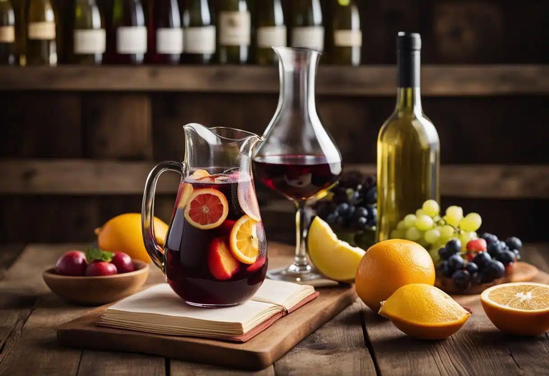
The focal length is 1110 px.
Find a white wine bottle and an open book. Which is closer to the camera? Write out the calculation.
White wine bottle: at (406, 145), depth ~ 154.8 cm
Open book: at (206, 320), depth ~ 122.0 cm
Depths: 122.0 < 154.8
Answer: open book
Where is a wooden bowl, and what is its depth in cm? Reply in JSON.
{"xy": [97, 285], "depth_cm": 137.1}
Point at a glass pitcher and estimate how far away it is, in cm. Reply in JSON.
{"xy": [210, 221], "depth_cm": 125.6}
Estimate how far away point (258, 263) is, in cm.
128.5
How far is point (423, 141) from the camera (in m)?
1.548
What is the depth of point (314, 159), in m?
1.483
